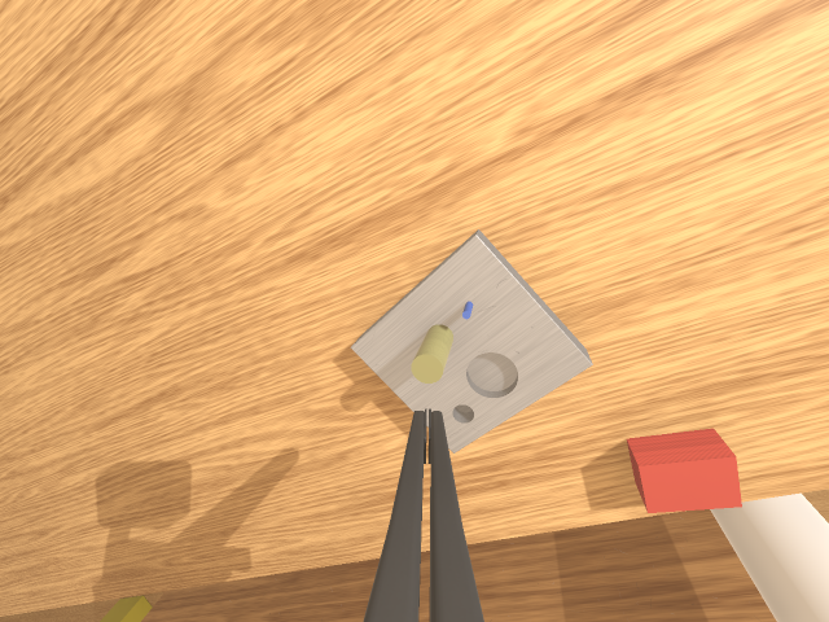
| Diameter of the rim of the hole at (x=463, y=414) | 0.5 inches |
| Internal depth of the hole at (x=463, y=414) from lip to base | 0.5 inches |
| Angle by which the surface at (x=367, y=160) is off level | 0° |
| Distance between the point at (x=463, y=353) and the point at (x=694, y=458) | 5.5 inches |
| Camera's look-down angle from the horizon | 67° |
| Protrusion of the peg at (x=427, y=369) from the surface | 1.6 inches |
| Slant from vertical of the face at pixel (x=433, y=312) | 90° |
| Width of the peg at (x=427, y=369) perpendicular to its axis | 0.6 inches |
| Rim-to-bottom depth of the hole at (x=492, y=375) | 0.3 inches |
